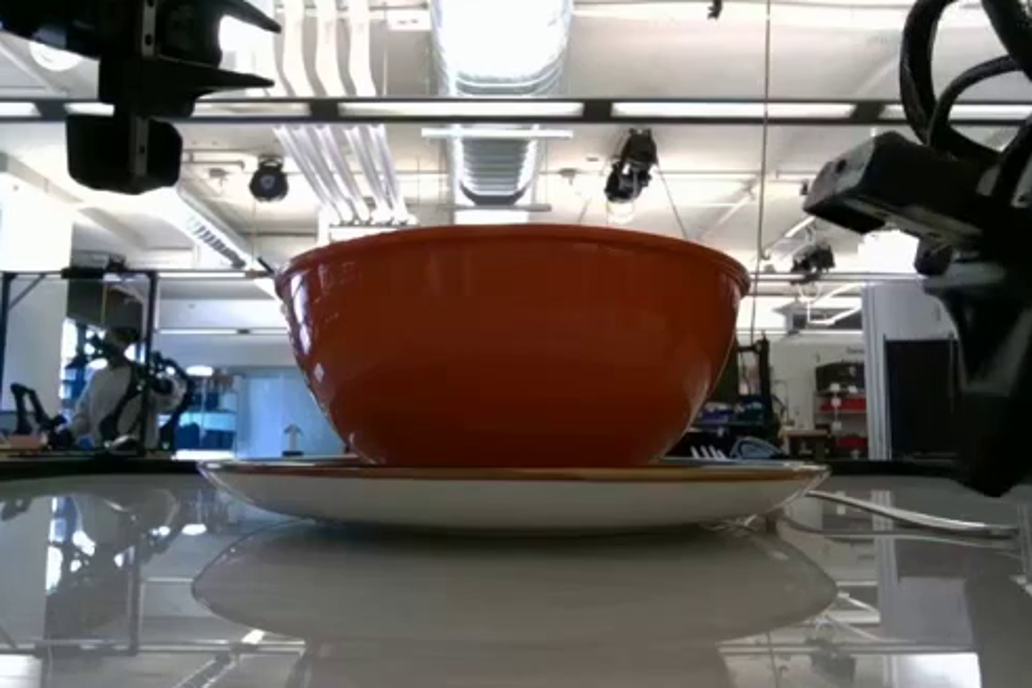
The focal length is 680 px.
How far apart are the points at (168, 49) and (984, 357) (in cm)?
45.9
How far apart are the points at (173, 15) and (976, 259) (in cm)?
44.1
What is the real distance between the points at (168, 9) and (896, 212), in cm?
41.2
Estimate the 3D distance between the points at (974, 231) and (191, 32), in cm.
43.6
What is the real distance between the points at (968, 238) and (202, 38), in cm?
43.5
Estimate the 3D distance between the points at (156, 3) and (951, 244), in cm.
42.5
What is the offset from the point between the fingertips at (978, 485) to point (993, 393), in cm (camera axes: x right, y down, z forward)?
-0.2, -3.4, -1.0
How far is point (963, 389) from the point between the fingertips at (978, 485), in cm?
3.5
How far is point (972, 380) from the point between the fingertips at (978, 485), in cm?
3.8
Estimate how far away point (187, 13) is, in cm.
42.5
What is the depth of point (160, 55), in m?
0.42
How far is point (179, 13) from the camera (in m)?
0.42
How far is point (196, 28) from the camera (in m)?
0.43
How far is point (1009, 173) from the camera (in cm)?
25.7
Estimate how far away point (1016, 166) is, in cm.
25.7
